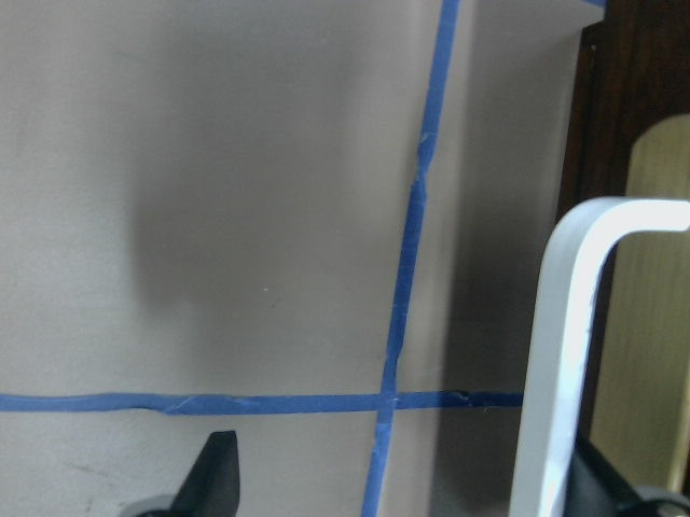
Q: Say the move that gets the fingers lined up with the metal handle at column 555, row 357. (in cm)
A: 5.0 centimetres right, 2.9 centimetres up.
